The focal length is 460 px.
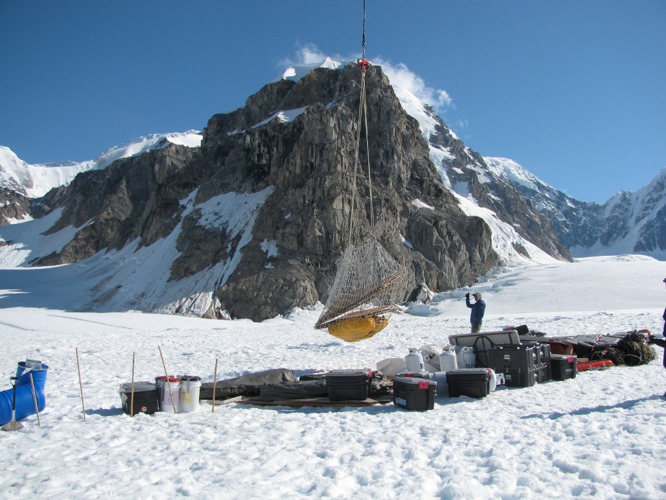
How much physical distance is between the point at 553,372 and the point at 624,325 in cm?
908

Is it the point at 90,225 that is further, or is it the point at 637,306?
the point at 90,225

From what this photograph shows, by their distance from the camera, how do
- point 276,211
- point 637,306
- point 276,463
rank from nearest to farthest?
point 276,463 < point 637,306 < point 276,211

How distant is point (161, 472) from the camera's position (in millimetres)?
4637

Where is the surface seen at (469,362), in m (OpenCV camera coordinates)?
(2.67, 2.20, 9.10)

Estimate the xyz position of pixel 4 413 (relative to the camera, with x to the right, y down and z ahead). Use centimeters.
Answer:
(-440, 219, 621)

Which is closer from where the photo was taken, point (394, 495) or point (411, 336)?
point (394, 495)

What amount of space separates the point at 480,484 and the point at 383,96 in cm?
4694

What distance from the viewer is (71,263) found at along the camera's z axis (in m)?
62.5

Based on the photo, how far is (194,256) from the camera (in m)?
38.9

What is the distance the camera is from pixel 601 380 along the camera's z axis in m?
8.59

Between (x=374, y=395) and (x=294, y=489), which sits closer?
(x=294, y=489)

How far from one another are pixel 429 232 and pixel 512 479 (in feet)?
133

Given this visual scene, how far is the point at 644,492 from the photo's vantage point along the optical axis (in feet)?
11.8

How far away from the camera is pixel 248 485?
4.28m

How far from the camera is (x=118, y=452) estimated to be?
527 centimetres

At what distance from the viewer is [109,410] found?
7.27 metres

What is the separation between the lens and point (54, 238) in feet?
234

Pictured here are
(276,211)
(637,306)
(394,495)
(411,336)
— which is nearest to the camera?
(394,495)

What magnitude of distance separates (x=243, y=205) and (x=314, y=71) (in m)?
20.2

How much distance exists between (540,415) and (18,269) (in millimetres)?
62592

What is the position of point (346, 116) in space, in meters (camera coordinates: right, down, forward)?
(1.23, -12.23, 42.66)

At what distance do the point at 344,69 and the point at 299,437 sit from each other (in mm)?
51258
